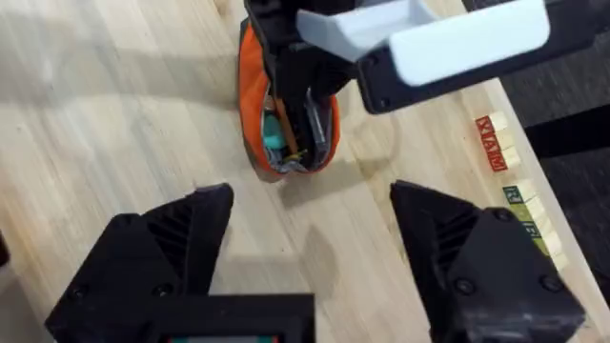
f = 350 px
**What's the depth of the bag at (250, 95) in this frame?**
39.5 centimeters

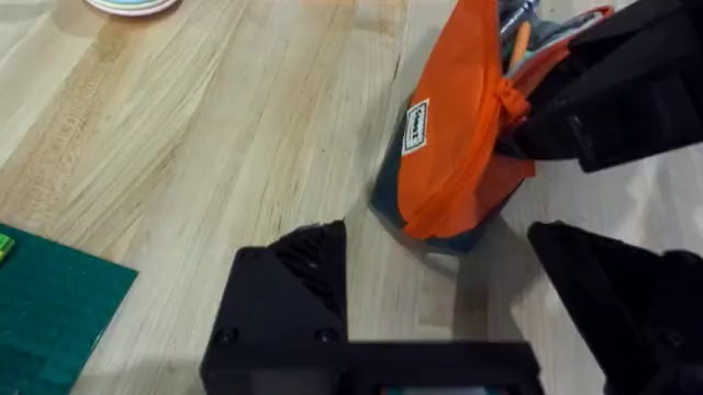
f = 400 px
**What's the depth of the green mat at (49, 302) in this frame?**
21.7 centimeters

